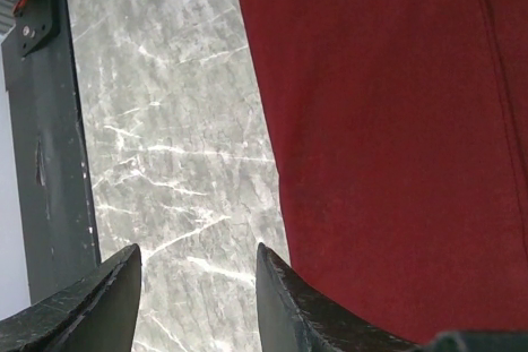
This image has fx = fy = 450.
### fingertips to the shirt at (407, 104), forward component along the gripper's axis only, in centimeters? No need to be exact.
Around 11 centimeters

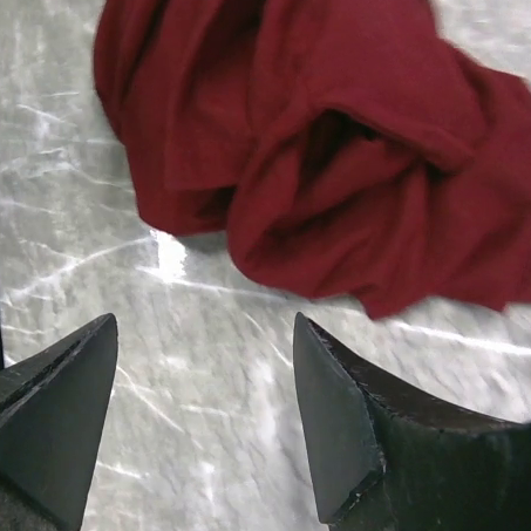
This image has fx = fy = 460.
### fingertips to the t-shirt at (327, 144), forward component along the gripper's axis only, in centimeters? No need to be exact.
Around 12 centimeters

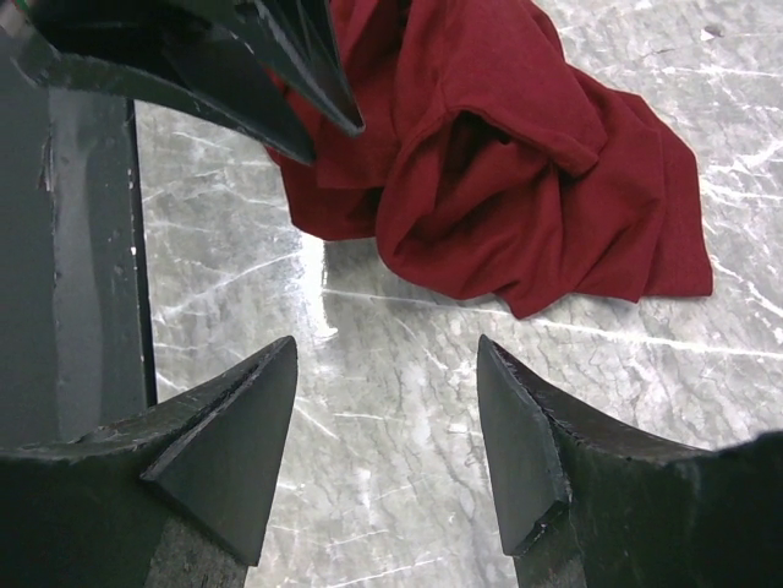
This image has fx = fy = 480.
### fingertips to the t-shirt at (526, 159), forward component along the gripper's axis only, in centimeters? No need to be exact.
Around 15 centimeters

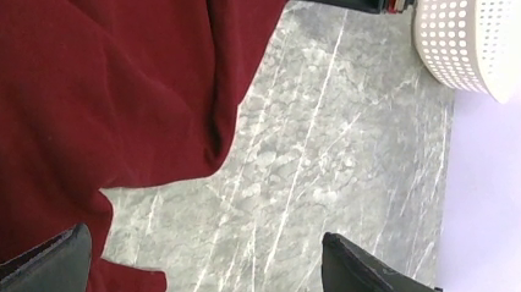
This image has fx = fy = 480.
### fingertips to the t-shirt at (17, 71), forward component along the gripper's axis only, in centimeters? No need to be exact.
Around 9 centimeters

